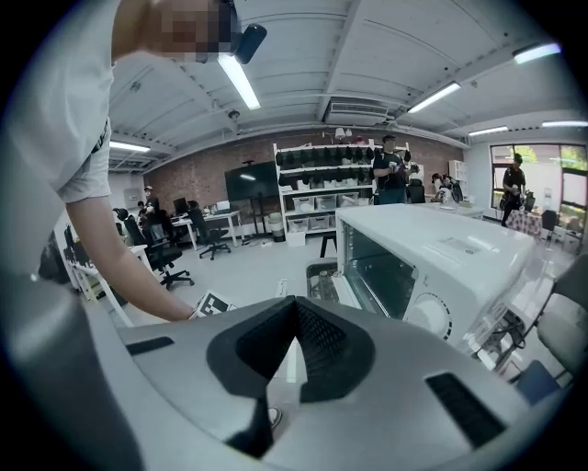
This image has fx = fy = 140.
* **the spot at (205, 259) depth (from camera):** 257 cm.
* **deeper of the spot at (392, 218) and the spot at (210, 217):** The spot at (210, 217).
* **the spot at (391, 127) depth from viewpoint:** 289 cm.
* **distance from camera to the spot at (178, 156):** 301 cm.
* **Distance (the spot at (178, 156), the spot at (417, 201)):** 654 cm.
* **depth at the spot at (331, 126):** 303 cm.
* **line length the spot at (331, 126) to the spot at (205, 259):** 432 cm.
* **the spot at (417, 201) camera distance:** 278 cm.
